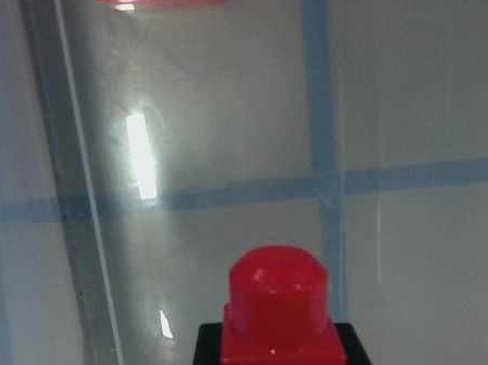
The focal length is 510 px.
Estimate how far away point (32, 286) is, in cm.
18.0
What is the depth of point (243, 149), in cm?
19.9
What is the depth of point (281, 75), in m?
0.193
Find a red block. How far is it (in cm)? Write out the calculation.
Location: (282, 355)
Endpoints: (223, 339), (338, 339)
Span in pixels = 338 - 223 = 115 px
Real span: about 2.8 cm
Distance = focal length * real span / span in pixels = 510 * 2.8 / 115 = 12.4 cm
